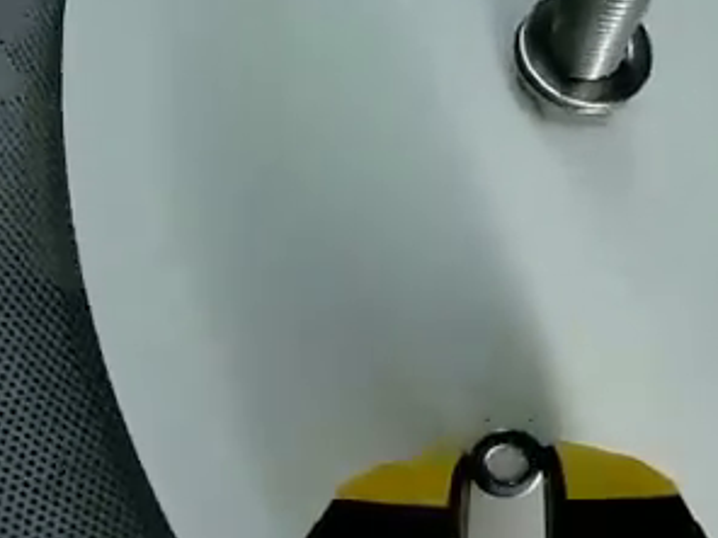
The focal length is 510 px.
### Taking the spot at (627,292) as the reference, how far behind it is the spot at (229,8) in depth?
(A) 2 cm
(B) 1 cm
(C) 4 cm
(C) 4 cm

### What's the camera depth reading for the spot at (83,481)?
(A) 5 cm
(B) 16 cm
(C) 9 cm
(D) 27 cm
(B) 16 cm

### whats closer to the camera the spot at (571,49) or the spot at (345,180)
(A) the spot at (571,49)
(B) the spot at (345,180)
(A) the spot at (571,49)

